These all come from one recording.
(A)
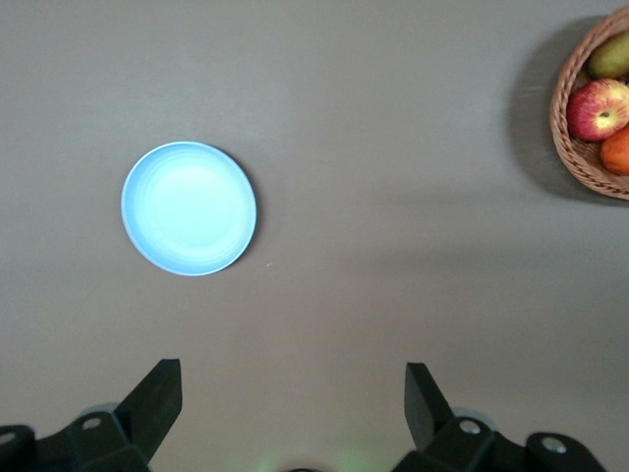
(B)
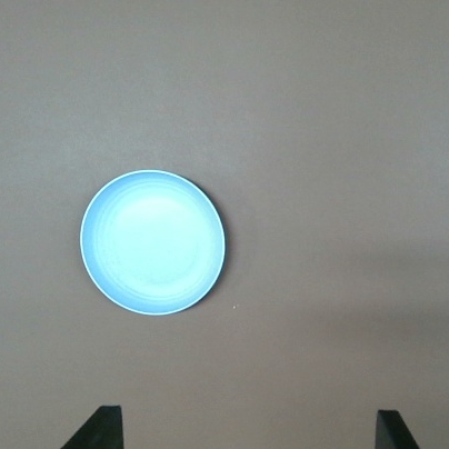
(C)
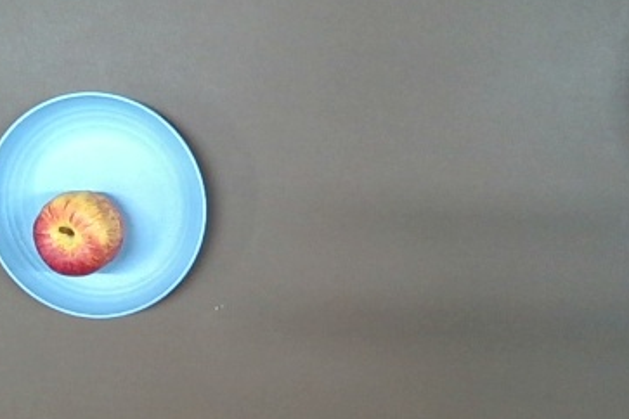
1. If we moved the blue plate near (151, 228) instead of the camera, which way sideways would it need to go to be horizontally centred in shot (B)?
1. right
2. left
1
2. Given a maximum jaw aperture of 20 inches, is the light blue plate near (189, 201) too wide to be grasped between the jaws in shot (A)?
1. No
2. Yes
1
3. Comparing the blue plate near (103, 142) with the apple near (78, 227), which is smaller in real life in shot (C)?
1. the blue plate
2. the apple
2
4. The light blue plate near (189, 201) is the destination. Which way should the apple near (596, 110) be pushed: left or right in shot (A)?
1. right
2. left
2
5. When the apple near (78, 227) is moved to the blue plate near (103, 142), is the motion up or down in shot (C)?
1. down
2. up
2
